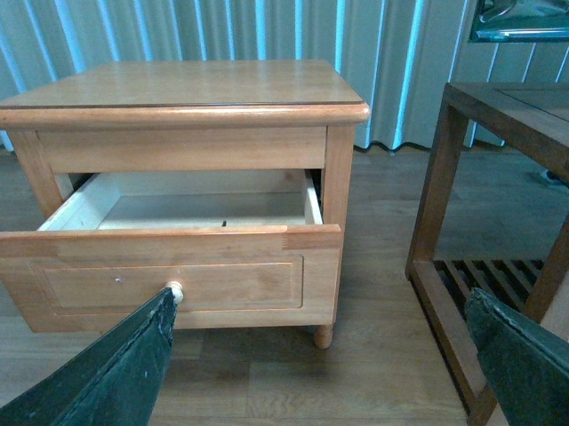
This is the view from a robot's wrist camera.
Q: What depth would a depth sensor at the camera report for the spot at pixel 65,43? Reply in plain English.
A: I'd say 132.6 cm.
Q: The spot at pixel 124,252 — depth? Reply in plain English.
A: Depth: 37.3 cm.
Q: Who is nearer to the camera, the spot at pixel 50,389 or the spot at pixel 72,149? Reply in plain English.
A: The spot at pixel 50,389 is nearer the lens.
Q: What's the depth to the spot at pixel 207,348? Reply in plain English.
A: It's 72.3 cm away.
Q: Let me know the depth of the spot at pixel 99,150. Reply in plain English.
A: Looks like 46.5 cm.
Q: does the camera sit more than 90 cm from the spot at pixel 530,100
True or false?
A: False.
